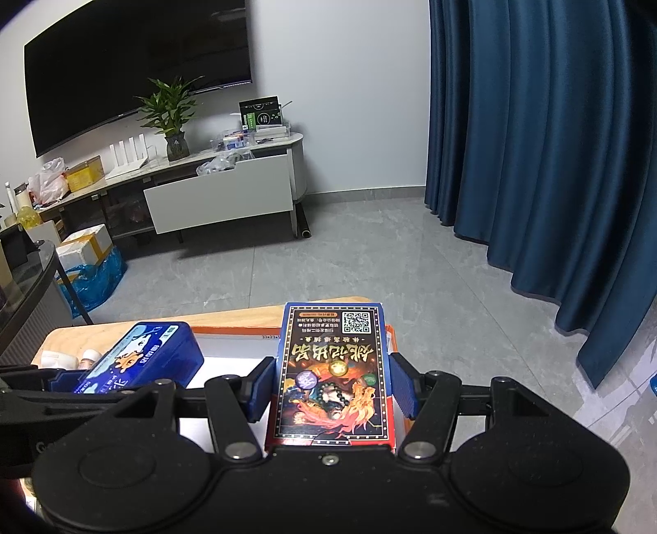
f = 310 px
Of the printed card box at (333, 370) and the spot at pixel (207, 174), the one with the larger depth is the spot at pixel (207, 174).
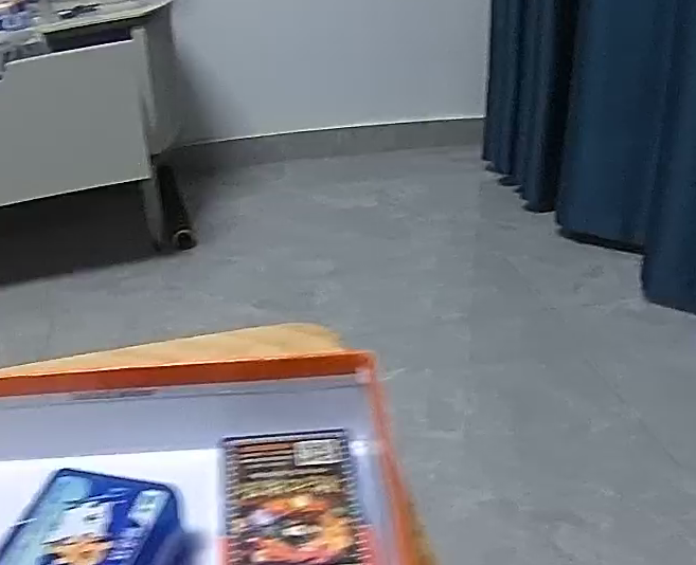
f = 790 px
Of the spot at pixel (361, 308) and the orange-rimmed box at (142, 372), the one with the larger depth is the spot at pixel (361, 308).
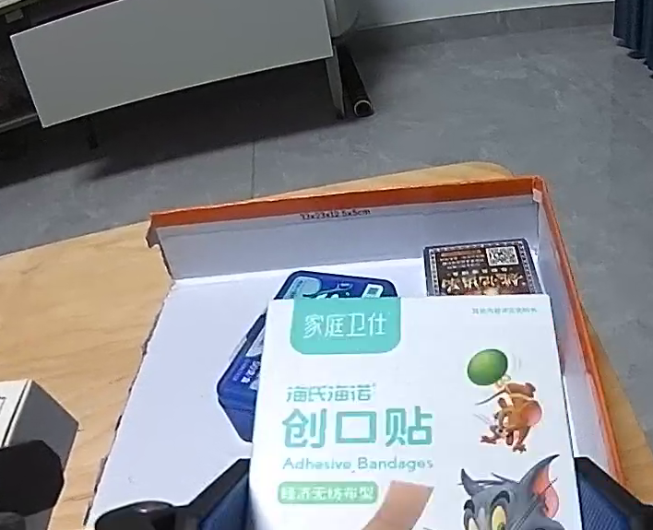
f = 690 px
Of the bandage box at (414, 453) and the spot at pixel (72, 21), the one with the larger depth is the spot at pixel (72, 21).
